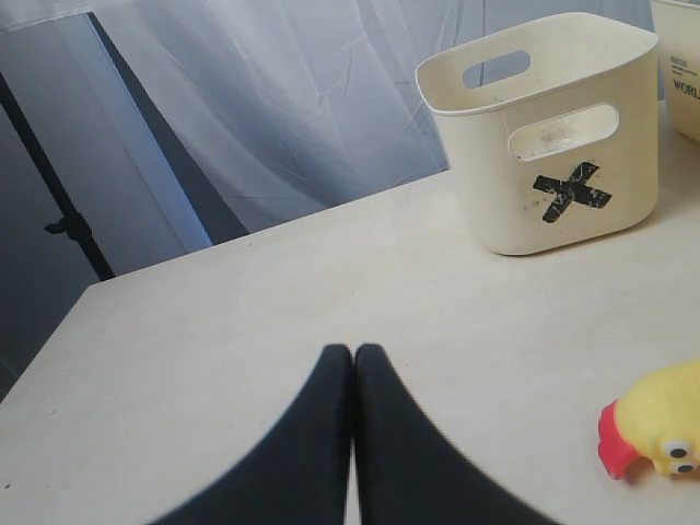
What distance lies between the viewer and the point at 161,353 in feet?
1.753

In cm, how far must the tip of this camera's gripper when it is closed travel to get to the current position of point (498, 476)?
22.8

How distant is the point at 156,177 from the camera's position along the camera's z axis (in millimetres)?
1036

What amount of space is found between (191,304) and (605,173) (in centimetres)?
43.4

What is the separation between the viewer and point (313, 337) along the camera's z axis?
473 millimetres

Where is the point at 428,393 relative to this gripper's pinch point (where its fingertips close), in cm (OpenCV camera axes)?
(5.4, 7.6, 25.5)

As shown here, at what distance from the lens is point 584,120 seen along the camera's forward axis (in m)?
0.604

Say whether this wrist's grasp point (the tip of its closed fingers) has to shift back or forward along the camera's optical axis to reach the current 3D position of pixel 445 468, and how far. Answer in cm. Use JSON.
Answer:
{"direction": "back", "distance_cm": 4.8}

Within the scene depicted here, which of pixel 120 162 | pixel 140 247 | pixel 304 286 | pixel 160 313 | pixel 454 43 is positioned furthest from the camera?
pixel 140 247

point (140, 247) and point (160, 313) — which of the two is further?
point (140, 247)

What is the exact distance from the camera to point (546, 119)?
39.9 cm

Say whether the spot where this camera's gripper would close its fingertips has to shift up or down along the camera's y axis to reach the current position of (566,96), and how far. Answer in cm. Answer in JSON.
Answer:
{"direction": "up", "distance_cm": 13.3}

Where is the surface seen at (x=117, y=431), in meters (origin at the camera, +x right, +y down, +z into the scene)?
(-0.191, 0.161, 0.451)

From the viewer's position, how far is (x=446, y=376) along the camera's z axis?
0.382m

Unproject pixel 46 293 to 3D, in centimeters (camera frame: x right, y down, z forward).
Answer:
(-50.8, 9.4, 91.6)

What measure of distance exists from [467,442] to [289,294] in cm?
26.6

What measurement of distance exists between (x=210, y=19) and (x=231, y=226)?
400 millimetres

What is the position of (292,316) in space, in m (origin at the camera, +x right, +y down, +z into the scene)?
(-0.053, 0.075, 0.512)

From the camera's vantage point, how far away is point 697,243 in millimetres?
414

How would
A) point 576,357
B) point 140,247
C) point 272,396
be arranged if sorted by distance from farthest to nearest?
point 140,247 > point 272,396 > point 576,357

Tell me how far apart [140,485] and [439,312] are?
0.258 metres

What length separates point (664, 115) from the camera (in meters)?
0.618

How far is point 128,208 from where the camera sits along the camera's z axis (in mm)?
1050

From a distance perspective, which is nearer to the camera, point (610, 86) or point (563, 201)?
point (610, 86)

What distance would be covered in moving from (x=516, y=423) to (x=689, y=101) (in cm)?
37.7

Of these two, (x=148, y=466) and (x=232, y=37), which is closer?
(x=148, y=466)

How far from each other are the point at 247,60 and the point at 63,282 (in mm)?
481
